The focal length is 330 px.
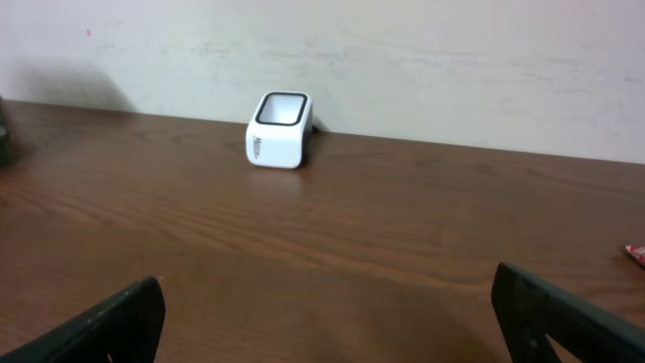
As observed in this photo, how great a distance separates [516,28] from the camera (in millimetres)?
483

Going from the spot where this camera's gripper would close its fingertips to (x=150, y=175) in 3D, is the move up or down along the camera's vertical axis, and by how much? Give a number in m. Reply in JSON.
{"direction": "up", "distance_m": 0.041}

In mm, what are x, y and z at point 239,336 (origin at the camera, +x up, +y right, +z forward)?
(-128, -66, 268)

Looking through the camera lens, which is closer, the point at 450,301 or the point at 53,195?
the point at 450,301

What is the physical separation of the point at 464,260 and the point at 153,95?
69.1cm

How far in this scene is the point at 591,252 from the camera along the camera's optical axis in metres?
0.351

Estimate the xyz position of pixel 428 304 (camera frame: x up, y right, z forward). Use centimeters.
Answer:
(-11.2, 9.9, 29.4)

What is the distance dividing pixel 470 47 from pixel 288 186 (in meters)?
0.357

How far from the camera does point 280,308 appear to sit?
0.957 feet

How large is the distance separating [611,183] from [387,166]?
325mm

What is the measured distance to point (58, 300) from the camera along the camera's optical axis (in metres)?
0.298

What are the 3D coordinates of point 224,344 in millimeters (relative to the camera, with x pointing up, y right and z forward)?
(-132, -77, 262)

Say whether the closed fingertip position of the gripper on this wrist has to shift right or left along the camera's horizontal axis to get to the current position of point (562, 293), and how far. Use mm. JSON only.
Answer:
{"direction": "right", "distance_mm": 54}

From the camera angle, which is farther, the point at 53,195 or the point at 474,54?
the point at 474,54

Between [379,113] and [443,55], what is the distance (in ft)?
0.463

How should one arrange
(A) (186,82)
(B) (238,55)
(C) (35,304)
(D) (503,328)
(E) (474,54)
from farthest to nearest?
1. (A) (186,82)
2. (B) (238,55)
3. (E) (474,54)
4. (C) (35,304)
5. (D) (503,328)

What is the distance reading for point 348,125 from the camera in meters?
0.627

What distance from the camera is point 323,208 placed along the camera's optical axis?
1.390 ft

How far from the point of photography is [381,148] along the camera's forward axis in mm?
574

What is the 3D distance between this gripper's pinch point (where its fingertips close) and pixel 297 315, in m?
0.209

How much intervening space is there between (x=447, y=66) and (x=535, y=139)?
0.644 ft

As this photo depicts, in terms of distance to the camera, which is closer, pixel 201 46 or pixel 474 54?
pixel 474 54

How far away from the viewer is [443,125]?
1.899 feet

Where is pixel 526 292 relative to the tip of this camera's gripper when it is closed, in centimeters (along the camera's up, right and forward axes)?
(0.7, 5.2, -1.4)

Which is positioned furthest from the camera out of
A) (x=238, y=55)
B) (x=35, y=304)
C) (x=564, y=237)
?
(x=238, y=55)

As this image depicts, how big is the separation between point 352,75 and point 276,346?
0.461 meters

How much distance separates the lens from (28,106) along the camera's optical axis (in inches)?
31.05
